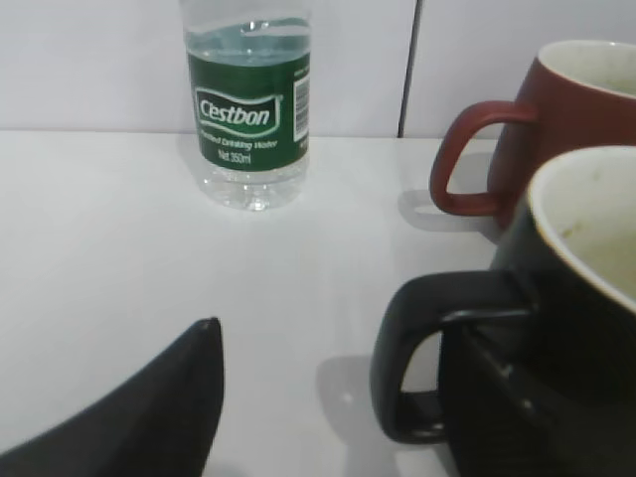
If the cup were stacked directly on top of the bottle seen at (x=245, y=45), which way would the cup have to shift sideways in the image: left or right?
=> left
Seen by the camera, which item is not farther right, the cup or the bottle seen at (x=245, y=45)?
=> the bottle
